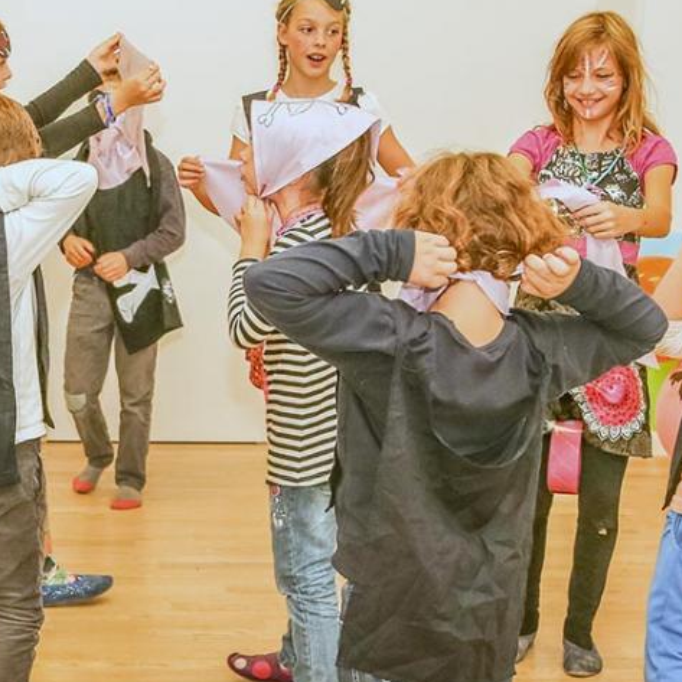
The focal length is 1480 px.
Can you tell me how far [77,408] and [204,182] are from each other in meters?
1.96

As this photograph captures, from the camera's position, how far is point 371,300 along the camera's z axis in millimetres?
2030

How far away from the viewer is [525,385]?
206 cm

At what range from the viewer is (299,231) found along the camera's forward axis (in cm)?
279

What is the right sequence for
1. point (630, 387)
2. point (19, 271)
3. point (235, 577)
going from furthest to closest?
point (235, 577) > point (630, 387) > point (19, 271)

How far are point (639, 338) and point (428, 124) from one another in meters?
3.62

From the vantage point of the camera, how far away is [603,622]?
387 cm

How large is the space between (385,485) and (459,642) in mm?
245

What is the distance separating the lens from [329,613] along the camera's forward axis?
9.77 feet

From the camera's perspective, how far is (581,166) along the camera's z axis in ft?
11.1

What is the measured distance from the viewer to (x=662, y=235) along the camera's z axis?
133 inches

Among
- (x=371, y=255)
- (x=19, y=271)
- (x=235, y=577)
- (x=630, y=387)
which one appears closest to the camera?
(x=371, y=255)

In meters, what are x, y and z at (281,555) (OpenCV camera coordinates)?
(-0.12, 0.43, 2.97)

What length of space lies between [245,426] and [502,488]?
12.0 ft

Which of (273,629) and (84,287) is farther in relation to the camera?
(84,287)

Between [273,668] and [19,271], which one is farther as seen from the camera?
[273,668]

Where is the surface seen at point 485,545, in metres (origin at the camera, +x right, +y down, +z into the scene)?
(0.20, 0.29, 2.07)

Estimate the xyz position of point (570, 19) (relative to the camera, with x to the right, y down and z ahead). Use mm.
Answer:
(884, -1240, 5695)

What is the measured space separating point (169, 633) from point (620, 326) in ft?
6.45

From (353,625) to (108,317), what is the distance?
9.57ft

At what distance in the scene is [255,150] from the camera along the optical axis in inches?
110

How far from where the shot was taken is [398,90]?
5.59m
